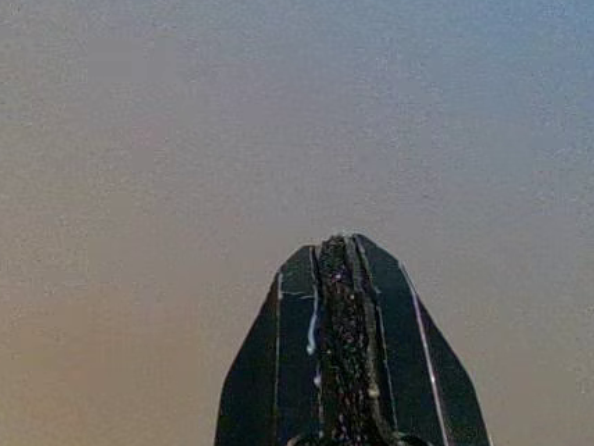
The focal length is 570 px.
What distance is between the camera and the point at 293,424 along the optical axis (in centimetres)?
6.9

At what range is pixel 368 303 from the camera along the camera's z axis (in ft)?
0.28

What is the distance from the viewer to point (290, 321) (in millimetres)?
81

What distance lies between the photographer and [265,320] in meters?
0.08

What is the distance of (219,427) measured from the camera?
0.07 meters

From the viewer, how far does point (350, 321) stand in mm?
82

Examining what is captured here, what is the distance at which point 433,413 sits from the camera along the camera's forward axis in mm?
71

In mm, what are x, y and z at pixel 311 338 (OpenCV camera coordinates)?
(2, 16, 79)

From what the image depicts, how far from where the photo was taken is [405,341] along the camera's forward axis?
0.08m

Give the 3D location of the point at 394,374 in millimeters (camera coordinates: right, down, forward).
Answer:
(12, 19, 75)

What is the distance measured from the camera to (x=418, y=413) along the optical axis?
7.1cm
